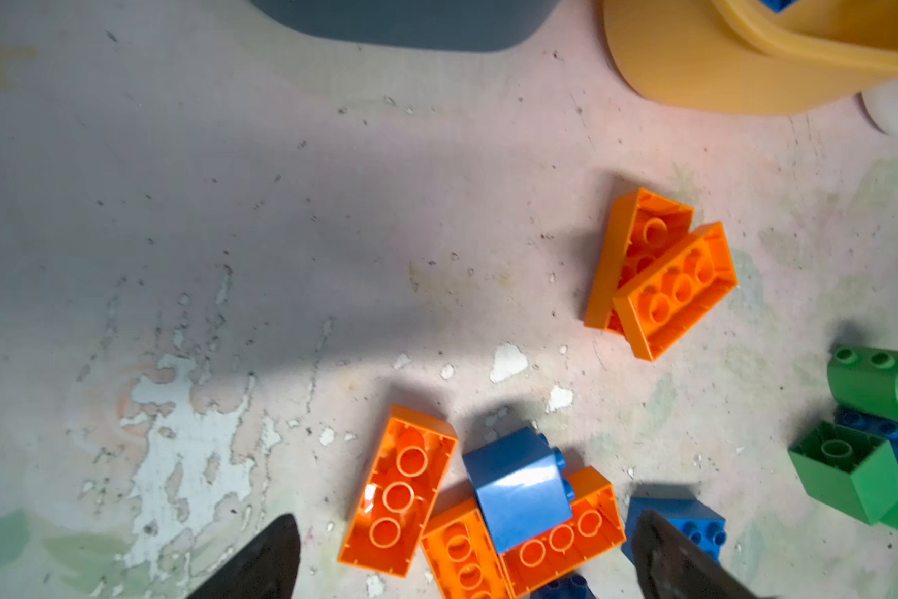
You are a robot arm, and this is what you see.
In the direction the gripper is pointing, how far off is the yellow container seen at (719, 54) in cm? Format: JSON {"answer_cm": 9.4}
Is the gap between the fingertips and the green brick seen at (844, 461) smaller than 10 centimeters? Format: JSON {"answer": false}
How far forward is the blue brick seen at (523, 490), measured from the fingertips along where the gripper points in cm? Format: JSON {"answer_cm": 4.3}
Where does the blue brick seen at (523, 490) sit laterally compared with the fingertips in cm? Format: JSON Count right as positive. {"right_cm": 2.7}
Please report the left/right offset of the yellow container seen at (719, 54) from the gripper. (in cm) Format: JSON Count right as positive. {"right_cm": 9.7}
